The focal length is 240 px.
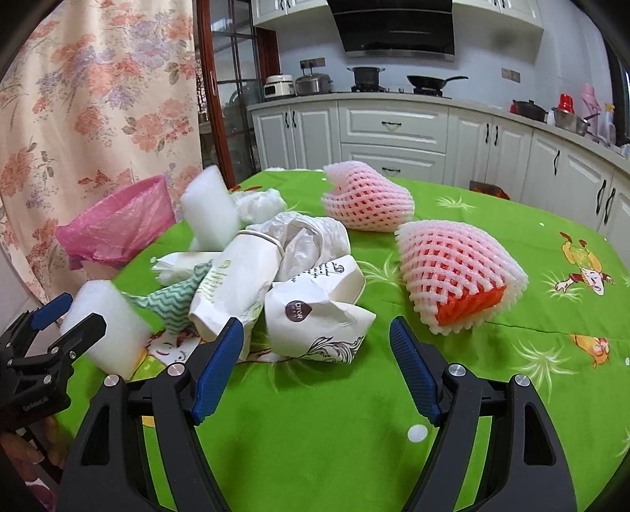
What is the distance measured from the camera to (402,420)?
11.5 centimetres

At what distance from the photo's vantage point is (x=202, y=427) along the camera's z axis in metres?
0.119

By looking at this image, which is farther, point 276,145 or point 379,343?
point 276,145

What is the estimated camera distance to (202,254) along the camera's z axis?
229 millimetres

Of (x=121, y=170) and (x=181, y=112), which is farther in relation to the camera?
(x=181, y=112)

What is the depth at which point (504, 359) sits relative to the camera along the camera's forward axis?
0.418ft

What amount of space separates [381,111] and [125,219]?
1542 millimetres

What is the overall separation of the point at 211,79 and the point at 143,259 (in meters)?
1.835

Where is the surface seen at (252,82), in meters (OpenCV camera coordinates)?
(-0.610, -1.686, 1.799)

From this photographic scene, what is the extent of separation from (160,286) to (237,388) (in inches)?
6.54

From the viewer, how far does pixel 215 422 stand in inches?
4.84

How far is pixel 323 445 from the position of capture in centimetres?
11.0

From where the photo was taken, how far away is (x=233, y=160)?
1.952m

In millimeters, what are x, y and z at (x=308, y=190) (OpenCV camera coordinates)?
(-13, -116, 393)

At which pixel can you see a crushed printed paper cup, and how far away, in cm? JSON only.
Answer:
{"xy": [315, 315], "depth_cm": 13.8}

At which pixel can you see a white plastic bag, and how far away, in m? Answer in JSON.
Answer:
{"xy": [307, 236], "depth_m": 0.183}

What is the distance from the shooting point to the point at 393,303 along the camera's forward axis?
7.40 inches

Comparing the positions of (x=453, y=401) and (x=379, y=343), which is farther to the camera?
(x=379, y=343)

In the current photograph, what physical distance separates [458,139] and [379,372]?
1.570 m
